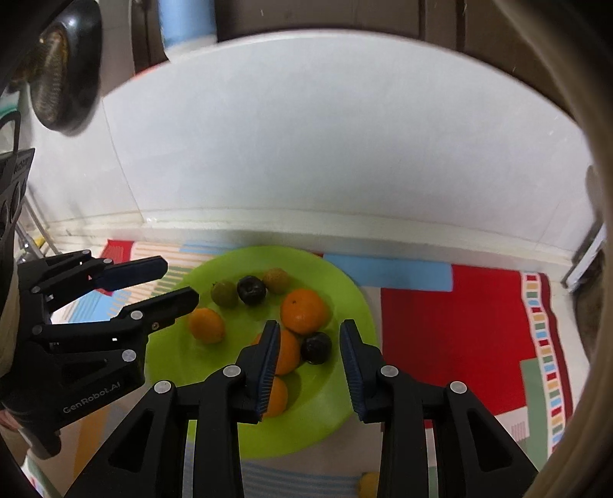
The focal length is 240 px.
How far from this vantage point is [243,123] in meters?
0.183

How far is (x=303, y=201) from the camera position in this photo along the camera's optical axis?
243 mm

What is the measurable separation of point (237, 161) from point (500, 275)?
34.5 centimetres

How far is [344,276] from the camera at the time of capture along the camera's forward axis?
237 millimetres

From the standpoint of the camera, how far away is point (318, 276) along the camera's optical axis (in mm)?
243

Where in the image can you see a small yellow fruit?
(368, 483)

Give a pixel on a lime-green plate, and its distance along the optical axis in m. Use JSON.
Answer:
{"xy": [344, 284], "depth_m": 0.232}

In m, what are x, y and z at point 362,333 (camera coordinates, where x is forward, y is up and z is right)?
(0.196, -0.061, 0.046)

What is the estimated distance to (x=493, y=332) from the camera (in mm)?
196

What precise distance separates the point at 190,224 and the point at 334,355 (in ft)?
0.761

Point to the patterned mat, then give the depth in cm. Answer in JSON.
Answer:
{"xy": [459, 326], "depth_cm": 20.7}

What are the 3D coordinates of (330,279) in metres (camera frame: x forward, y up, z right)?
(0.238, -0.016, 0.020)

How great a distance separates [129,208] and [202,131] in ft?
0.641

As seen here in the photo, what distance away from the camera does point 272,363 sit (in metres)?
0.088

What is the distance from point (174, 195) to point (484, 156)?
353mm

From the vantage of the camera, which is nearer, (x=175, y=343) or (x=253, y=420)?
(x=253, y=420)

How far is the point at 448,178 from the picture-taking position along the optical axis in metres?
0.194

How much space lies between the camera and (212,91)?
0.522 ft

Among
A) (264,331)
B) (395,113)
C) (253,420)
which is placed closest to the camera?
(253,420)

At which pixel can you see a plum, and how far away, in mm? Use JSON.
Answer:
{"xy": [315, 346], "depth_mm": 180}

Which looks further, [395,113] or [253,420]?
[395,113]
